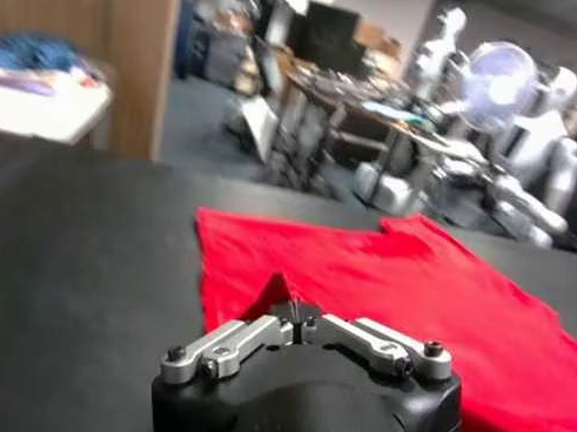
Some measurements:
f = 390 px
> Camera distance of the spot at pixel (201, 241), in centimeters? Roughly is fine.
46 cm
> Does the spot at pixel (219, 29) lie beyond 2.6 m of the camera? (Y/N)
Y
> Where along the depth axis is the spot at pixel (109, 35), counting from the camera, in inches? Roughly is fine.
47 in
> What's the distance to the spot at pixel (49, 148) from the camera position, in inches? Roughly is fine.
22 in
